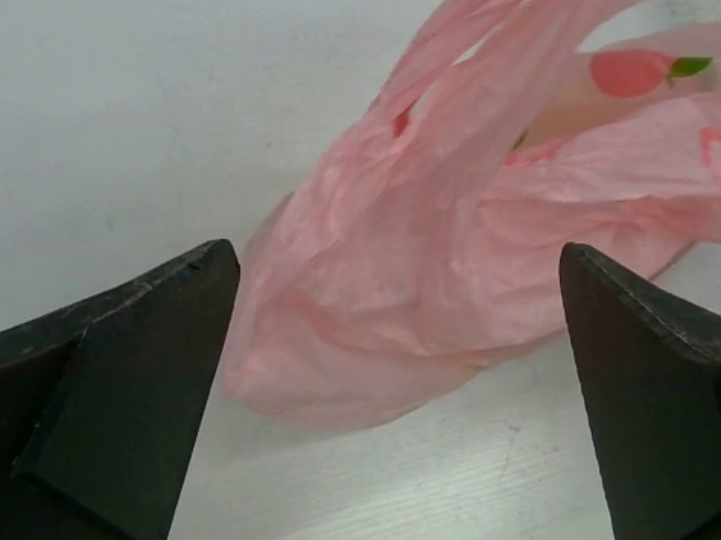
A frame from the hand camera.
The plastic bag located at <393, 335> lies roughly 12 centimetres from the fingertips.
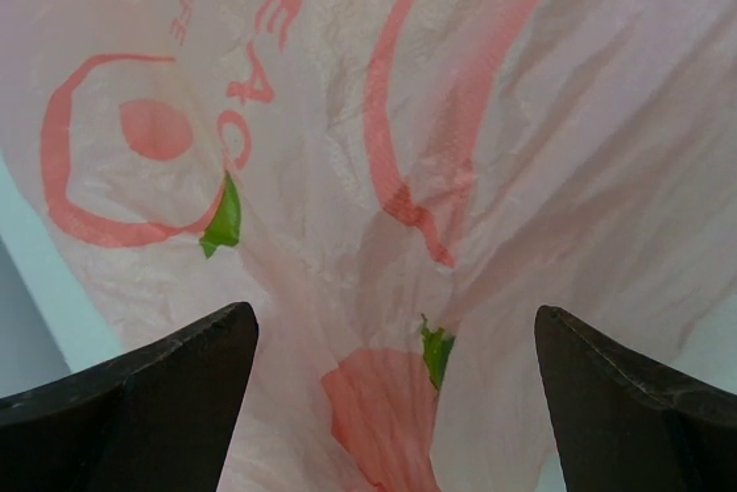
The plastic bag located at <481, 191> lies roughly 7 centimetres from the fingertips.
